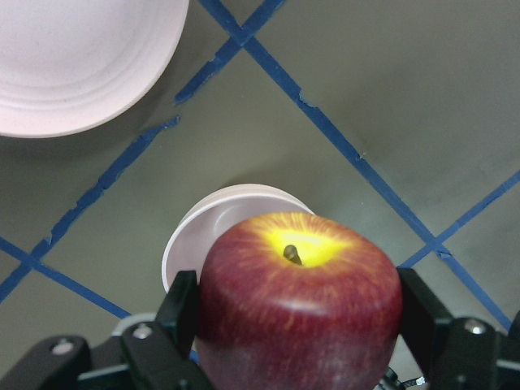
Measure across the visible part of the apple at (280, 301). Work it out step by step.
Physical span ≈ 6.9 cm
Edges: (200, 301), (401, 301)
Apparent span = 401 − 200 = 201 px
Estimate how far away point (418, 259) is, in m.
0.343
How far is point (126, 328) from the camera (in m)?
0.104
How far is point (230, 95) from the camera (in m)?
0.261
